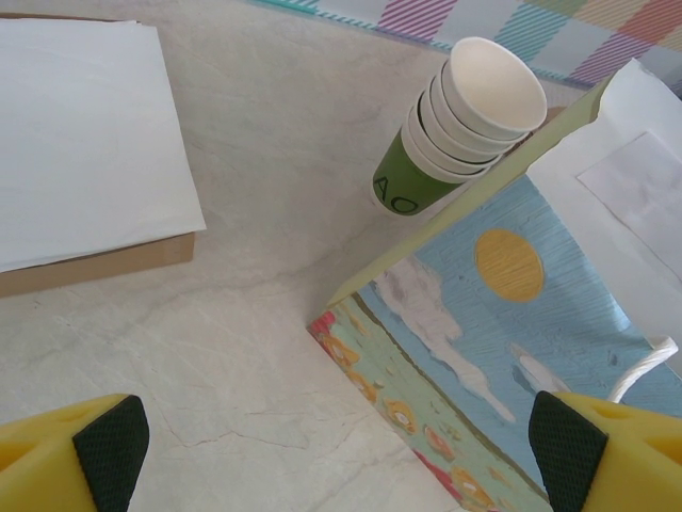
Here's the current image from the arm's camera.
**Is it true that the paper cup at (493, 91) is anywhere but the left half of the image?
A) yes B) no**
A

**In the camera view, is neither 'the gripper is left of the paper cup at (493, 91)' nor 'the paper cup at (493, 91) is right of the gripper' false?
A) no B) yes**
B

